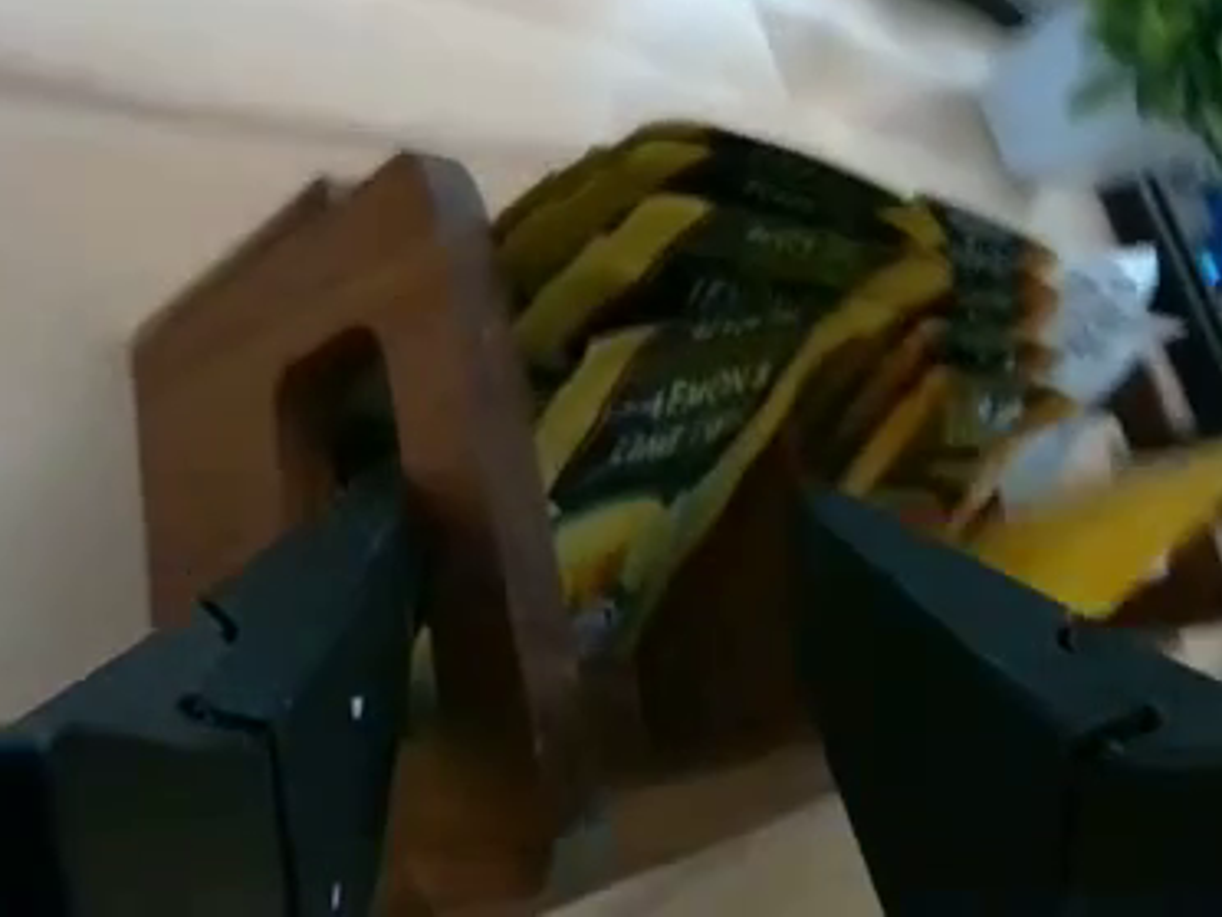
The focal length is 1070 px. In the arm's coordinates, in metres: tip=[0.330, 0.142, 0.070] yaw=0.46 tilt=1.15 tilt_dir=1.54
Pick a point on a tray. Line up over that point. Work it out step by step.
Tray: pixel (438, 445)
Going straight down, the gripper lands at: (254, 651)
Gap right in the picture ~ -0.021 m (as if seen from straight overhead; perspective puts the point's pixel right of the landing spot)
Gap up in the picture ~ 0.002 m
Picture right, in the arm's axes = (cos(yaw), sin(yaw)) = (cos(0.46), sin(0.46)) = (0.896, 0.444)
Picture up, in the arm's axes = (-sin(yaw), cos(yaw)) = (-0.444, 0.896)
Move = gap right * picture right + gap up * picture up = -0.021 * (0.896, 0.444) + 0.002 * (-0.444, 0.896) = (-0.020, -0.008) m
Goal = tip + move = (0.330, 0.142) + (-0.020, -0.008) = (0.310, 0.134) m
Length of the move = sqrt((-0.020)**2 + (-0.008)**2) = 0.022 m
Lined up already (within 0.02 m)? 0.022 >= 0.02, so no
